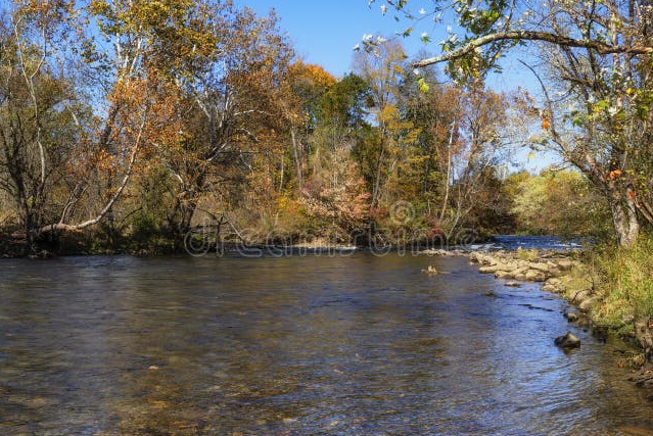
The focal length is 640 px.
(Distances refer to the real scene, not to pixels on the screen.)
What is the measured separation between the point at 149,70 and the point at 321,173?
2247 cm

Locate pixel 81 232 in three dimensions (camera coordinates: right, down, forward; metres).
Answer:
(-14.50, 0.85, 38.05)

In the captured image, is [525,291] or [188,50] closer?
[525,291]

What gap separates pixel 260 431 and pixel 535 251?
32736 millimetres

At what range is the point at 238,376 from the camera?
9.90 meters

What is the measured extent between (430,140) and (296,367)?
5078cm

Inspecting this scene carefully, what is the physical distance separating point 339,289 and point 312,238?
93.6ft

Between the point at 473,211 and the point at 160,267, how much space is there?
35926mm

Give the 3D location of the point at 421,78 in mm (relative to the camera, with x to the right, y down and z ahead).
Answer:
(1138, -1674, 7643)

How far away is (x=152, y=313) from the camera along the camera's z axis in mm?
15986

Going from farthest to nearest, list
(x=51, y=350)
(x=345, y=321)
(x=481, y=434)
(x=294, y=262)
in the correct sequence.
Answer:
(x=294, y=262)
(x=345, y=321)
(x=51, y=350)
(x=481, y=434)

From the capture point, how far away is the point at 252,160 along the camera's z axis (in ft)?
136

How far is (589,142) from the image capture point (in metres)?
16.9

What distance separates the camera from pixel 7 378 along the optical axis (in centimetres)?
959

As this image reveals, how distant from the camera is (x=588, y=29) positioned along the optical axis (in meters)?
7.69

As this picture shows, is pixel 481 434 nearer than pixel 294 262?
Yes

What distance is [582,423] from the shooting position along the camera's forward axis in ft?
24.8

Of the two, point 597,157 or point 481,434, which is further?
point 597,157

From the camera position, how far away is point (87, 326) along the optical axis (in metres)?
14.1

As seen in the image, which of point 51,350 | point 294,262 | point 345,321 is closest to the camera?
point 51,350

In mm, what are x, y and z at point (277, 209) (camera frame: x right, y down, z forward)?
(-3870, -641, 50565)

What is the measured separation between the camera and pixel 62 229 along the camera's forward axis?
3580 centimetres

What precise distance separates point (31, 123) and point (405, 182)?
32.8 m
